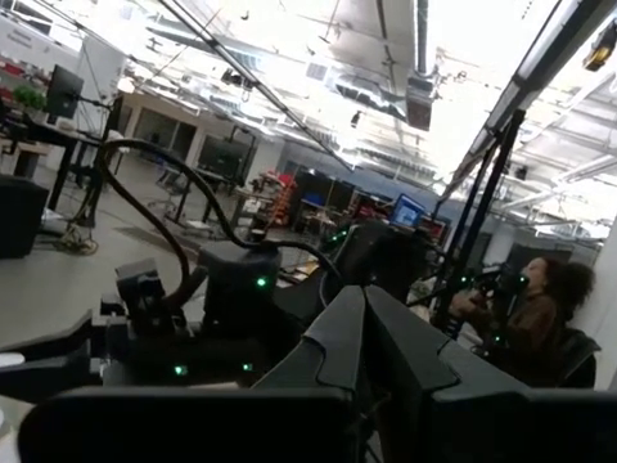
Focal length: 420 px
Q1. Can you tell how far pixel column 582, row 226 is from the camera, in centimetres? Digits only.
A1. 485.0

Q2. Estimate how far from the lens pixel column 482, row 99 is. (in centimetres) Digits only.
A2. 425.7

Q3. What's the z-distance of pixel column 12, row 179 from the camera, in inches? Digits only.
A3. 117.8

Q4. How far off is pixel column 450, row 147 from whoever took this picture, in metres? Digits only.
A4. 5.185

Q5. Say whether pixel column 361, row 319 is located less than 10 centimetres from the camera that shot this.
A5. Yes

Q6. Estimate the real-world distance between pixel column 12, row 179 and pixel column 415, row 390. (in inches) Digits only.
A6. 142.2

